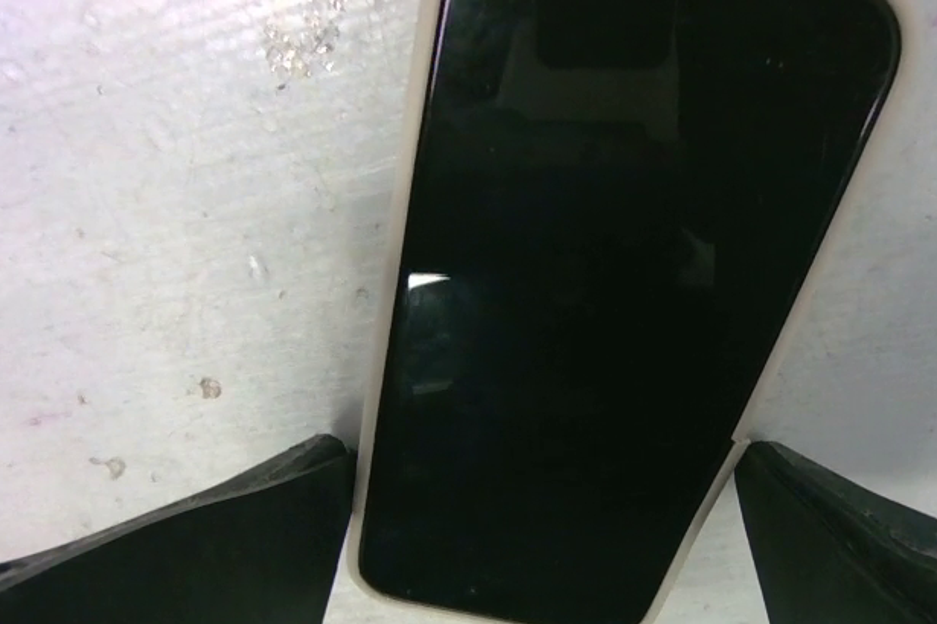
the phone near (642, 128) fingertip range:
7 centimetres
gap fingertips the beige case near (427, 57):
8 centimetres
